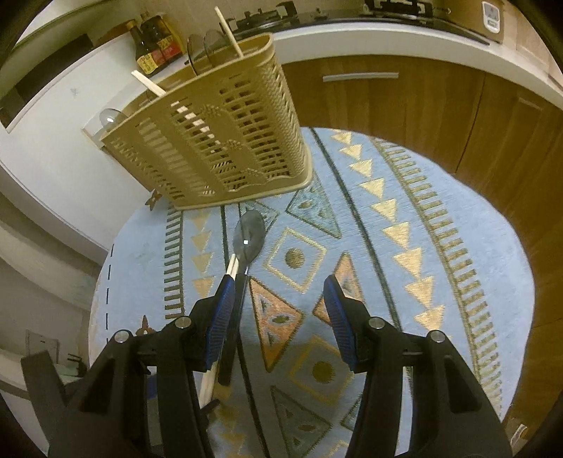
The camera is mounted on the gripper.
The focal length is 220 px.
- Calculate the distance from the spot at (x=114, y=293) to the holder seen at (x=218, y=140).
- About 0.277 metres
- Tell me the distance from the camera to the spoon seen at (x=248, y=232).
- About 0.220 metres
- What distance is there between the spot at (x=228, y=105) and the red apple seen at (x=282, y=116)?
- This photo doesn't show any red apple.
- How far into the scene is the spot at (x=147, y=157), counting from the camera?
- About 0.177 metres
